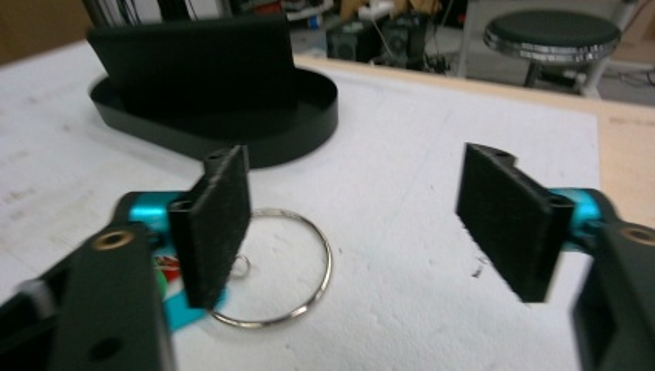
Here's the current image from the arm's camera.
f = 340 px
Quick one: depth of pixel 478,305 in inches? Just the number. 6.9
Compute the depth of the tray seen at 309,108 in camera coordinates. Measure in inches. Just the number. 13.9
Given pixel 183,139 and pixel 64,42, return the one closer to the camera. pixel 183,139
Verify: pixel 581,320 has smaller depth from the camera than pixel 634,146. Yes
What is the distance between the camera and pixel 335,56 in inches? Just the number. 63.7
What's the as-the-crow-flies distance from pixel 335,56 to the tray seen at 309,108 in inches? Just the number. 54.3
